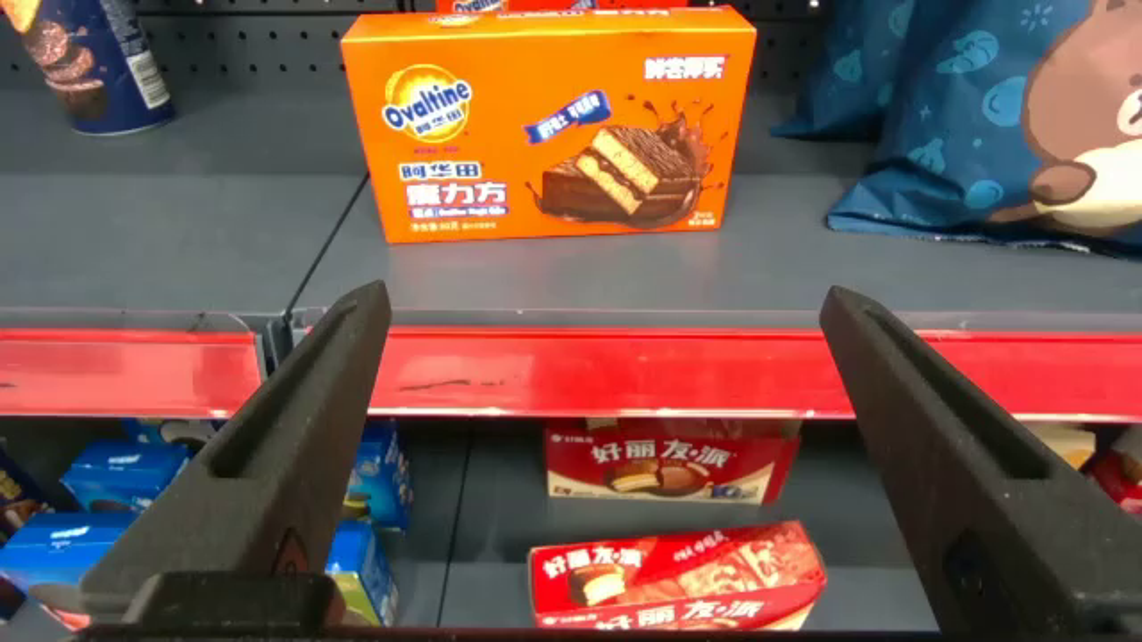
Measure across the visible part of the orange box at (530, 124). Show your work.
True size ≈ 17.4 cm
Opposite edges: (359, 129), (739, 120)
Size in the image = √((739 − 359)² + (129 − 120)²) = 380 px
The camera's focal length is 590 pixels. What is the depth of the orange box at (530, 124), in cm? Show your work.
Distance from the camera = focal length × true size ÷ size in the image = 590 × 17.4 ÷ 380 = 27.0 cm
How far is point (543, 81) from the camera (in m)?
0.257
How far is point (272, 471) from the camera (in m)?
0.077
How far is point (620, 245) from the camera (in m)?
0.298
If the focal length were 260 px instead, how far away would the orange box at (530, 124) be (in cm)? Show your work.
Distance from the camera = focal length × true size ÷ size in the image = 260 × 17.4 ÷ 380 = 11.9 cm
